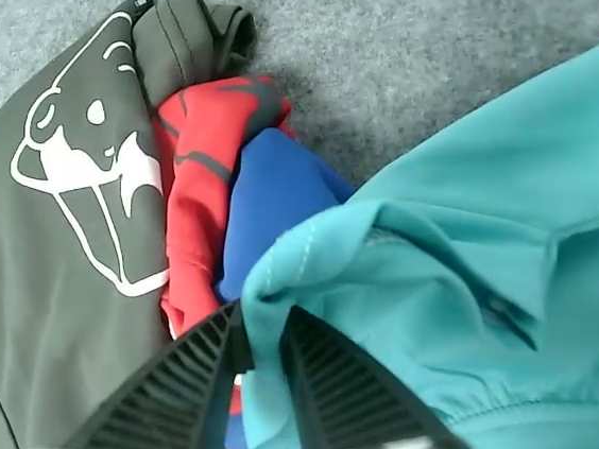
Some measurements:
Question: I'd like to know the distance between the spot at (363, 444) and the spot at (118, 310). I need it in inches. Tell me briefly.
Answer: Approximately 5.2 inches.

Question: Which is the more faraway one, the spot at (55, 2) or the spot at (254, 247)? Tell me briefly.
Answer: The spot at (55, 2).

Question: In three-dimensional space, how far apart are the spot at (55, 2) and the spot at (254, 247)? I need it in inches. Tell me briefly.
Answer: Just about 9.4 inches.

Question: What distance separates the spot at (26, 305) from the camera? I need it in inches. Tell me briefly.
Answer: Somewhere near 8.7 inches.

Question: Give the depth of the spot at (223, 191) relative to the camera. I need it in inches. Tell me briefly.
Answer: 6.4 inches from the camera.

